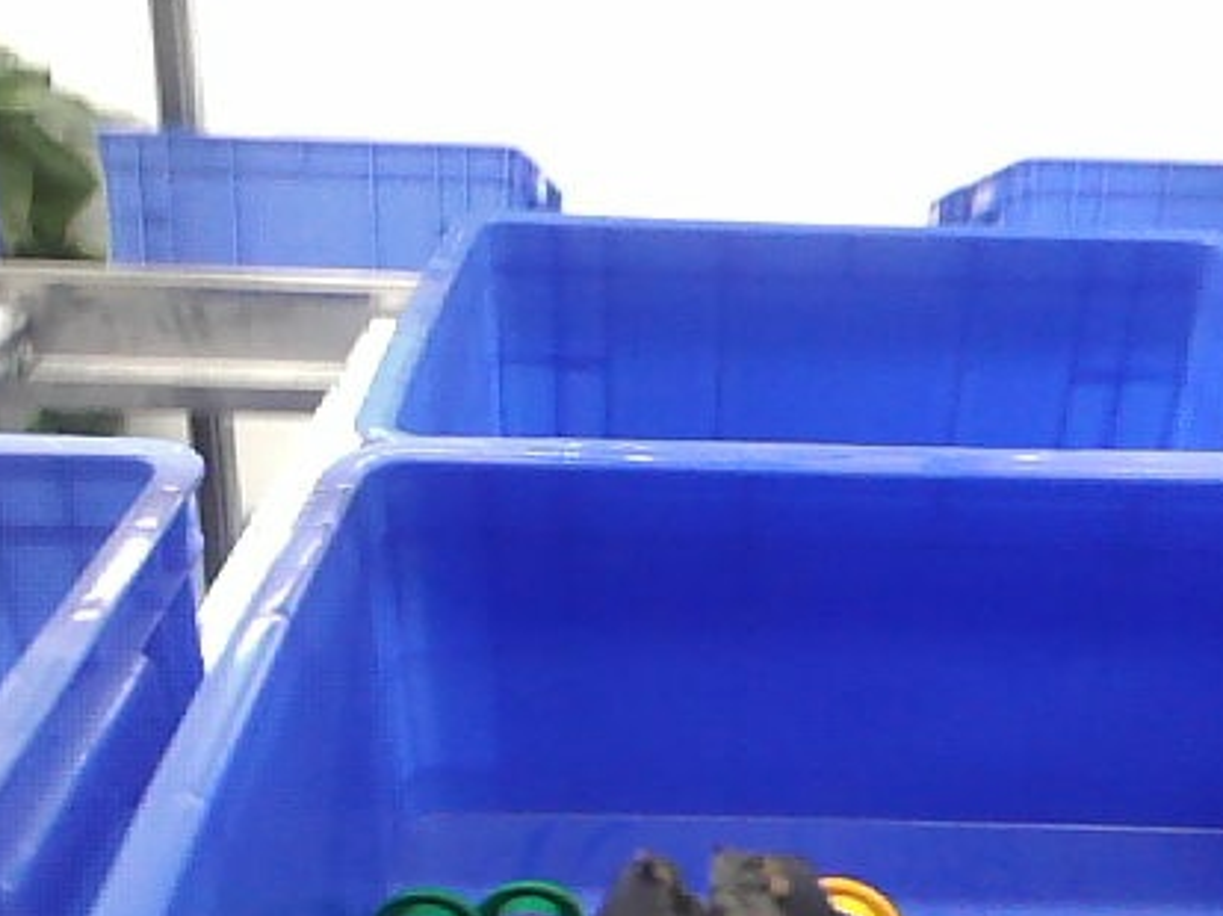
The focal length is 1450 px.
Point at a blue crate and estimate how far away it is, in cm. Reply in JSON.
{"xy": [190, 196], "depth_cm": 149.3}
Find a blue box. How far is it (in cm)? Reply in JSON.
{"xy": [553, 335], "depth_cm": 81.9}
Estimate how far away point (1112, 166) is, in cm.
152.3
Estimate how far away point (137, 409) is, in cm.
114.8
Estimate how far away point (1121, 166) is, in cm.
152.3
